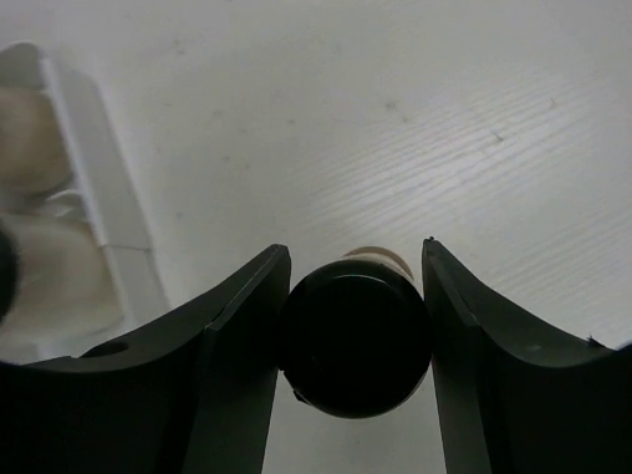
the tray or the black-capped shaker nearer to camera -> the black-capped shaker
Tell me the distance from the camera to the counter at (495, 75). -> roughly 292 mm
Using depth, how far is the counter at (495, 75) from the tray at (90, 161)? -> roughly 237 mm
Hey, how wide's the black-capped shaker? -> roughly 39 mm
